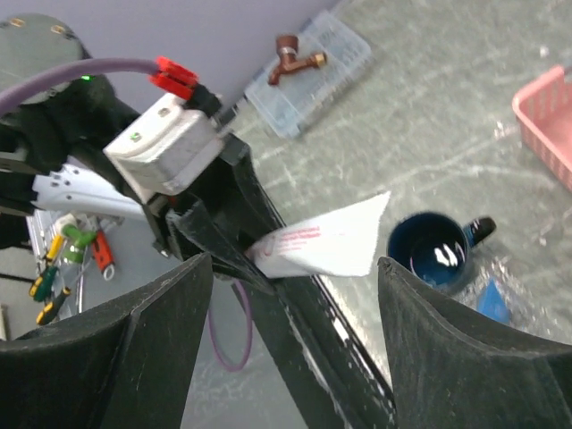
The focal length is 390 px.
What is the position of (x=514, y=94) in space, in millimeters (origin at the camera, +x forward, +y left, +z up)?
(499, -306, 161)

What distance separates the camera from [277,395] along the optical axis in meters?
0.552

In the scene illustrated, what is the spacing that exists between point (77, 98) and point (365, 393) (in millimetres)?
456

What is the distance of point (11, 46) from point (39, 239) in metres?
0.927

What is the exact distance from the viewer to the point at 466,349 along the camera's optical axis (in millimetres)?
61

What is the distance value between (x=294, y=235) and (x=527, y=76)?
44.6 cm

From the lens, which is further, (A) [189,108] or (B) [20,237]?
(B) [20,237]

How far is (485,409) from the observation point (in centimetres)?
5.7

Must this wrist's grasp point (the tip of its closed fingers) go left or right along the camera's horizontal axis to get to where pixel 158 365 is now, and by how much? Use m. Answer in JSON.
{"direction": "left", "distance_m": 0.034}

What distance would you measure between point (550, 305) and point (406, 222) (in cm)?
18.4

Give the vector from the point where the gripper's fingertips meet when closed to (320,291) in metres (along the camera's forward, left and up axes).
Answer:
(0.416, -0.048, -0.095)

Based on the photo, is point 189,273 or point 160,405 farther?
point 189,273

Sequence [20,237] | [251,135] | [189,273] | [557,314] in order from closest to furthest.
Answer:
[189,273], [557,314], [251,135], [20,237]

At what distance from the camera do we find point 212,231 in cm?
26.7

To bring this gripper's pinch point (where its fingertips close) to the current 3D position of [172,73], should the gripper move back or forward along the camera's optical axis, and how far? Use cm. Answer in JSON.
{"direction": "forward", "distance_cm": 5.1}

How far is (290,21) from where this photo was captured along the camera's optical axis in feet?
2.407

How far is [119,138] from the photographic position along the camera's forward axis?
20.3 centimetres

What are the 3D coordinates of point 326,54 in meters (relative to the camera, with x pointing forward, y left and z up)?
(0.613, -0.065, 0.254)

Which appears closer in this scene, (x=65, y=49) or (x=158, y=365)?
(x=158, y=365)

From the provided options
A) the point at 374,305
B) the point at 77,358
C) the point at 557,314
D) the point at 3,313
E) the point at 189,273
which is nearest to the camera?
the point at 77,358

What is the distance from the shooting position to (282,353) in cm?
56.5

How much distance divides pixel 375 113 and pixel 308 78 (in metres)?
0.130

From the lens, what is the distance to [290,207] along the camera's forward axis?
63.4 cm

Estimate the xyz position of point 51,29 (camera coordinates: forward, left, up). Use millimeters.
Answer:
(221, 131, 103)

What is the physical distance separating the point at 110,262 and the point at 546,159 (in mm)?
778

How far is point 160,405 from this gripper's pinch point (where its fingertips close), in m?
0.067

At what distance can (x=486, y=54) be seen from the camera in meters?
0.534
